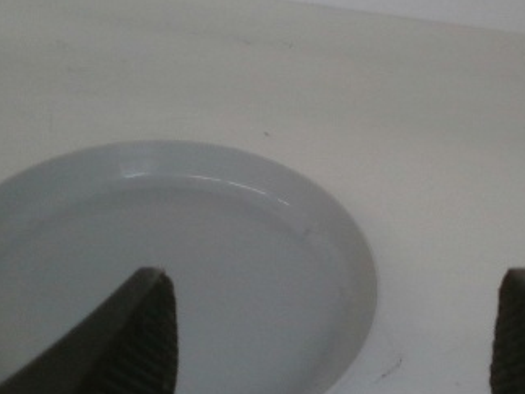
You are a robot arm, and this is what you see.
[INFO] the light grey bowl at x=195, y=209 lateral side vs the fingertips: left
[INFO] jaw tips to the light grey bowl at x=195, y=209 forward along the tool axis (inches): 9.3
